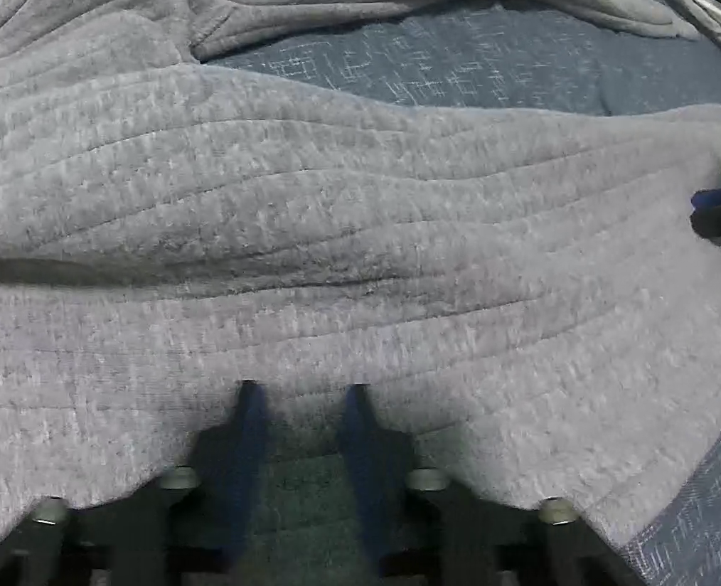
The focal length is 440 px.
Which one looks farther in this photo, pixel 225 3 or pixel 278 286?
pixel 225 3

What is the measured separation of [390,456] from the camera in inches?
3.33

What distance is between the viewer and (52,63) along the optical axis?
113 mm

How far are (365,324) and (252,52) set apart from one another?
0.148 meters

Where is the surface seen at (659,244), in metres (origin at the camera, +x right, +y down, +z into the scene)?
(0.159, -0.023, 0.191)

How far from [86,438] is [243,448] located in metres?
0.051

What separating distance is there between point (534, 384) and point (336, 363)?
74mm

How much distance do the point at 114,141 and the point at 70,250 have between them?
0.105 ft

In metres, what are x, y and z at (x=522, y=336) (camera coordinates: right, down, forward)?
(0.060, 0.016, 0.153)

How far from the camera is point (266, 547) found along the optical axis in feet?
0.325

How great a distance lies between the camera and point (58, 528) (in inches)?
1.98

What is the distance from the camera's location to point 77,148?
95 millimetres

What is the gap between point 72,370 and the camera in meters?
0.103

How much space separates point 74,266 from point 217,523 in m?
0.086

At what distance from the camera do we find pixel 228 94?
11.1 centimetres

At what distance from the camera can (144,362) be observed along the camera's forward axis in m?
0.114

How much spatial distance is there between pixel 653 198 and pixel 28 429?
11.56 inches

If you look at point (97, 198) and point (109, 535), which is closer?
point (109, 535)

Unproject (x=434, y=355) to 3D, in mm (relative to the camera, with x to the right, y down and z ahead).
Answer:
(24, 20, 141)

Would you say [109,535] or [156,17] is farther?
[156,17]

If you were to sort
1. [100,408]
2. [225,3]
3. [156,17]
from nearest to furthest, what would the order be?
[100,408]
[156,17]
[225,3]

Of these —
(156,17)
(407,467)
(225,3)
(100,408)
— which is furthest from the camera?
(225,3)

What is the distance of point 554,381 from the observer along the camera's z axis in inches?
5.97
